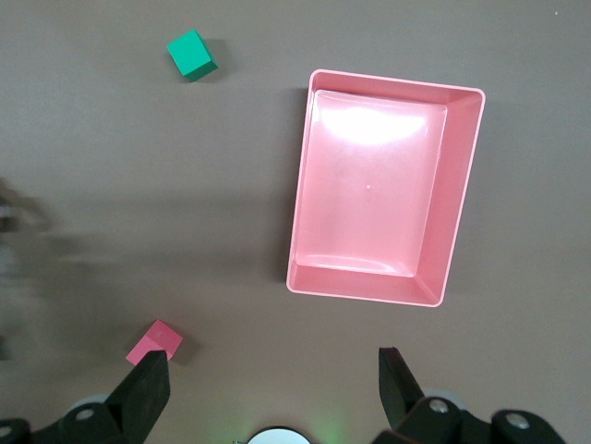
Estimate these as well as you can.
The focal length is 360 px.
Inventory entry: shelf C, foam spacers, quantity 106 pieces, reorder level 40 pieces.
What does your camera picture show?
I see an empty pink tray on a plain grey surface, with a green block and a pink block beside it and parts of a black gripper at the bottom edge.
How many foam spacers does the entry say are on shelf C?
The entry lists 106 foam spacers on shelf C.
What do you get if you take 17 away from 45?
Taking 17 away from 45 leaves 28.
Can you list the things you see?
Two small blocks, a tray, black gripper parts
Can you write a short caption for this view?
An empty pink container and two colourful blocks seen from above on a grey surface.
Point [446, 388] — depth (cm)? A rough figure will do.
71 cm.
From where this photo was taken, how far away is point [206, 399] (cm)? A rough figure will do.
72 cm.
So how far away from us is point [533, 363] in this picture (cm)? A rough figure will do.
69 cm.
Give me the depth of the pink bin @ [459, 203]. I need it in cm. A rough figure will do.
53 cm.
